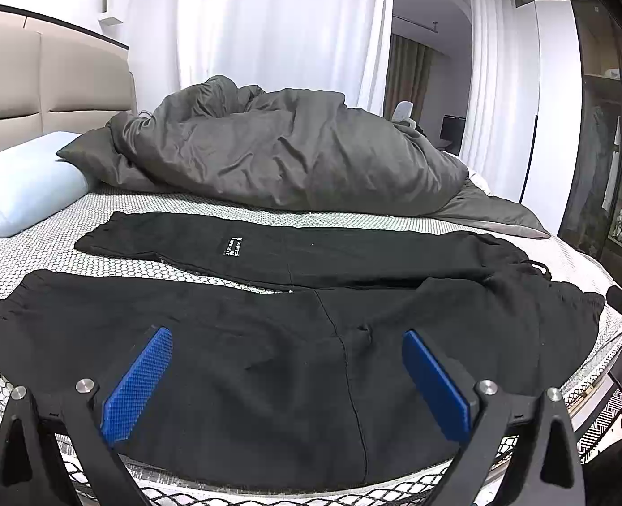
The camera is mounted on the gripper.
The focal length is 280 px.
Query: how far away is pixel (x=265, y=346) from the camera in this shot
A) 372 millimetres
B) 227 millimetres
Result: B)
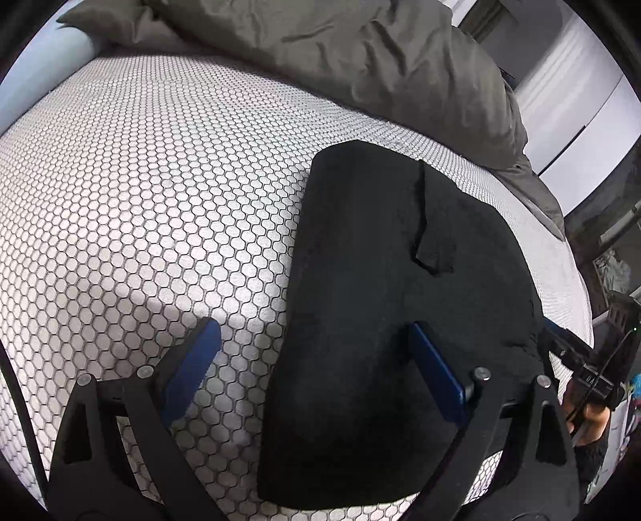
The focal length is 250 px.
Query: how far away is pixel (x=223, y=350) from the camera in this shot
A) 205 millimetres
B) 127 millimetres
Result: B)
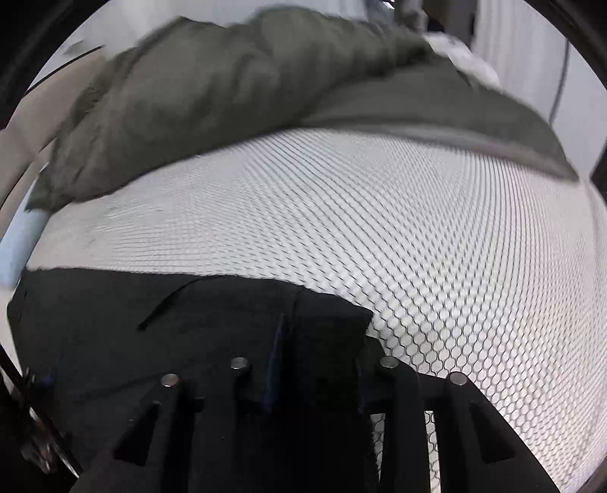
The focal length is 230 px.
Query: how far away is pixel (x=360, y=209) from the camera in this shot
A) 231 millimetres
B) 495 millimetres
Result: A)
